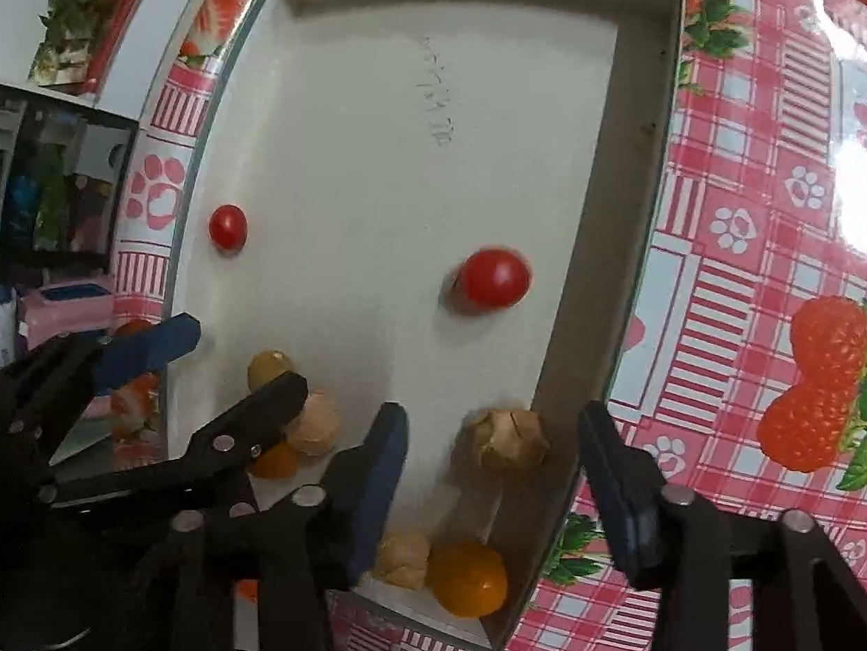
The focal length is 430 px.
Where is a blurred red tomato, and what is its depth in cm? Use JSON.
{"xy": [494, 276], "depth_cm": 14.9}
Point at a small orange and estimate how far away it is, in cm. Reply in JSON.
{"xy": [467, 579], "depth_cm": 14.8}
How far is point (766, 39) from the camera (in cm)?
13.7
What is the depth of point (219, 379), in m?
0.21
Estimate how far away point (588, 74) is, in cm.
15.6
